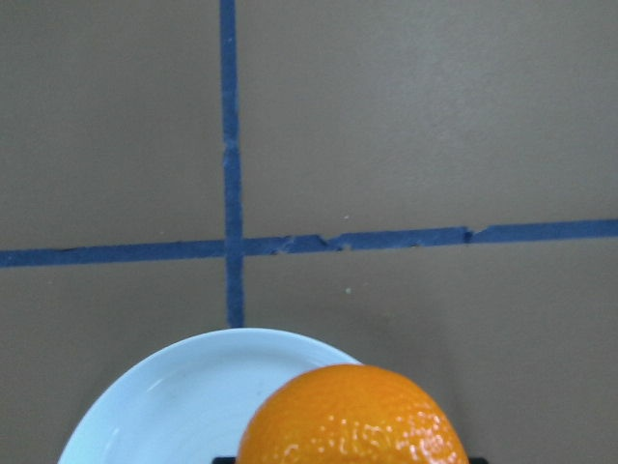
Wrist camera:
Question: How much farther than the point at (184, 395) is the point at (74, 137) from the camera, in cm? Round it.
Answer: 4

Question: How much farther than the point at (442, 435) is the point at (534, 44) from the camera, in cm? Round it.
Answer: 13

Question: Estimate depth: the point at (257, 200). (in cm) Round it.
Answer: 25

Question: Tell me the distance between the camera and the point at (579, 318). (in cm) Round it.
Answer: 23

Question: Guess how far the point at (142, 174) is from the lens. (in cm) Round it.
Answer: 26

Question: Could you work out the distance between the point at (534, 44) and the point at (142, 174), in cm? Round it.
Answer: 24

